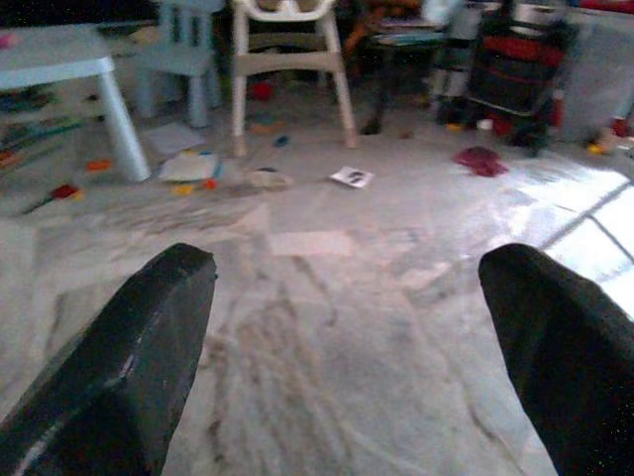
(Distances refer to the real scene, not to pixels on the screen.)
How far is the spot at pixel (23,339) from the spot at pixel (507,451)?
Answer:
Just about 1.124 meters.
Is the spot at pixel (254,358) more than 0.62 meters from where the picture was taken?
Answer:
Yes.
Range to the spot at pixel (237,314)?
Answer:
Maybe 1.034 meters.
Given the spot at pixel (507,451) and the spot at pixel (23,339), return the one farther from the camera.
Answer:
The spot at pixel (23,339) is the more distant one.
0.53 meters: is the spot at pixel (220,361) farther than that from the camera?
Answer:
Yes.
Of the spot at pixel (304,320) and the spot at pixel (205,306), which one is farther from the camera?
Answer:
The spot at pixel (304,320) lies farther out.
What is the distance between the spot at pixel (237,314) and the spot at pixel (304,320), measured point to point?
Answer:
About 0.175 meters.
